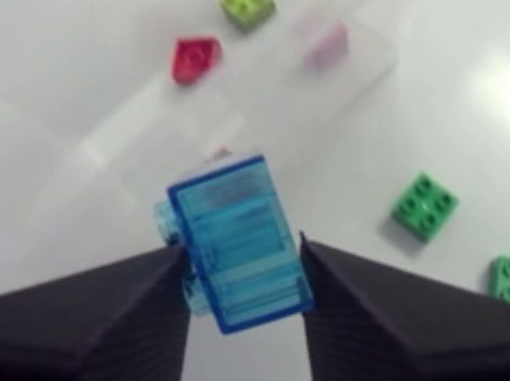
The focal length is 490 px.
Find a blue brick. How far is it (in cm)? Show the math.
Location: (238, 230)
Edge pixels: (215, 168), (264, 322)
Size in pixels = √((264 − 215)² + (322 − 168)²) = 162 px
Real size ≈ 3.5 cm
Depth = focal length × real size ÷ size in pixels = 490 × 3.5 ÷ 162 = 10.6 cm
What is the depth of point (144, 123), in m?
0.368
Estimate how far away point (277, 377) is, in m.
0.275
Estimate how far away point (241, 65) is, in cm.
16.5
